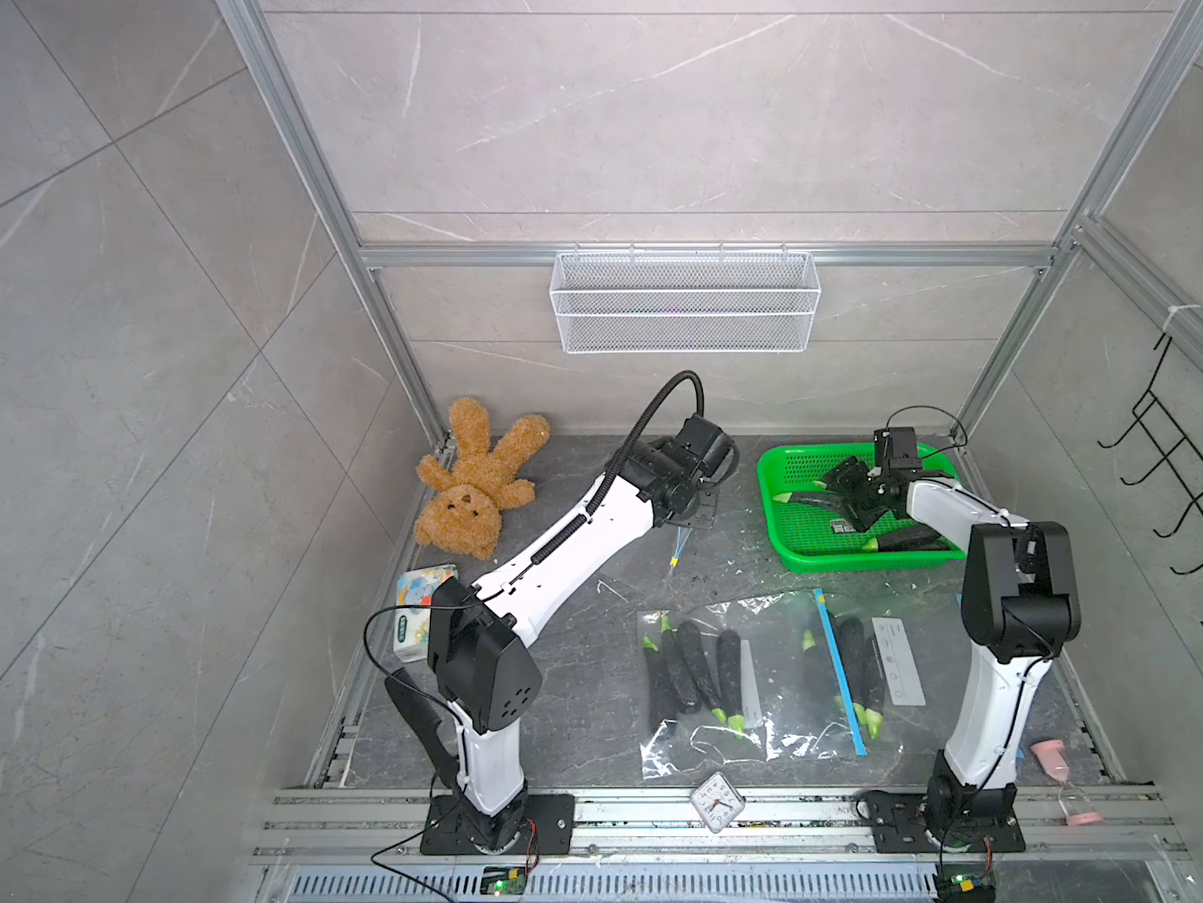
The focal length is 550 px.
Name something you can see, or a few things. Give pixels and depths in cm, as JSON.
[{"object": "pink sand timer", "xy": [1053, 755], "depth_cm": 79.8}]
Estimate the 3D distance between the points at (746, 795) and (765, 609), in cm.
28.2
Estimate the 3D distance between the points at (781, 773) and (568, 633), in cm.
40.0
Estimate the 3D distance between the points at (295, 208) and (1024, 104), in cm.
108.5
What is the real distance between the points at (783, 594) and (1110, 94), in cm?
87.5
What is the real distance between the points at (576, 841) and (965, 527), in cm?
65.0
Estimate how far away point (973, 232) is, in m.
0.925
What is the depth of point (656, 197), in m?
0.874
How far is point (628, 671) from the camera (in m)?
0.891
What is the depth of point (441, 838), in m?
0.741
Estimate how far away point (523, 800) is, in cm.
67.3
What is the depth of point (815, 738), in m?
0.792
